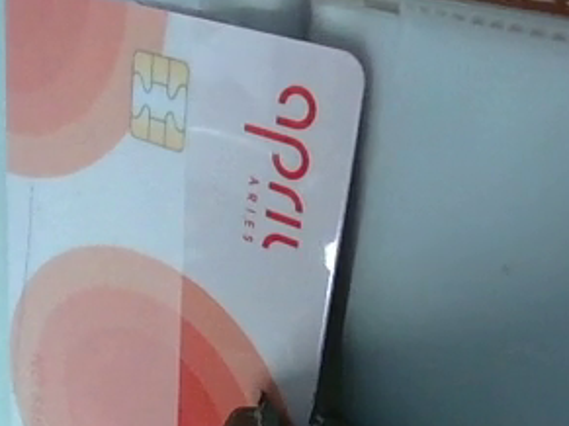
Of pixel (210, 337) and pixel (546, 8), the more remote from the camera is pixel (210, 337).
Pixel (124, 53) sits 9.3 cm from the camera.
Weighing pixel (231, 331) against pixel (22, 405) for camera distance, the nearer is pixel (231, 331).
